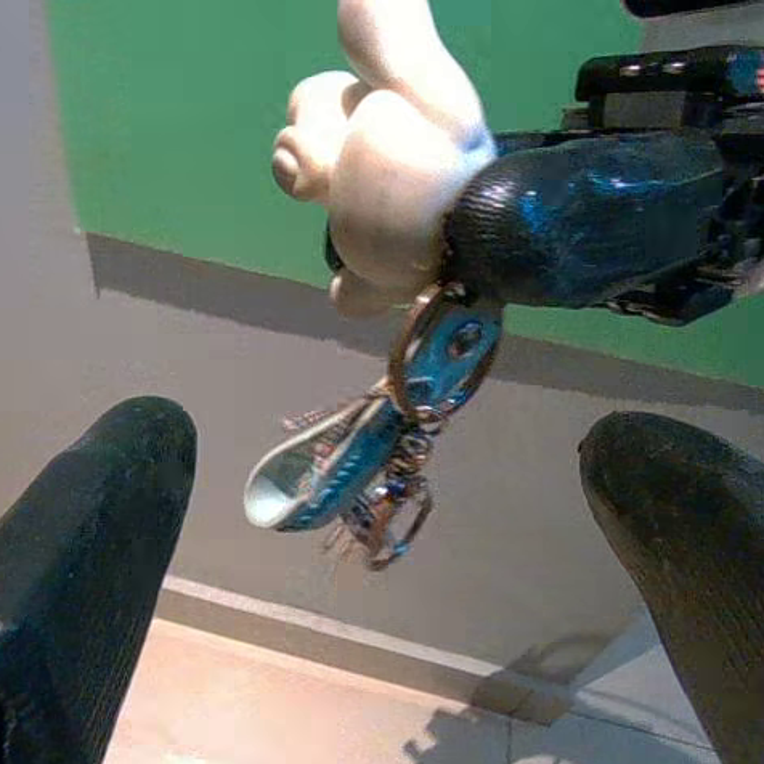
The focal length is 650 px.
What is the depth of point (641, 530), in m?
0.09
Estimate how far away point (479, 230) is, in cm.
9.6
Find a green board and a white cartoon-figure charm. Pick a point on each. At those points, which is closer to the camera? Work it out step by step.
Green board: pixel (174, 87), depth ≈ 40.3 cm
White cartoon-figure charm: pixel (381, 145), depth ≈ 9.7 cm
Depths: 9.7 < 40.3
Closer: white cartoon-figure charm
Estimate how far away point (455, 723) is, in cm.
87.5
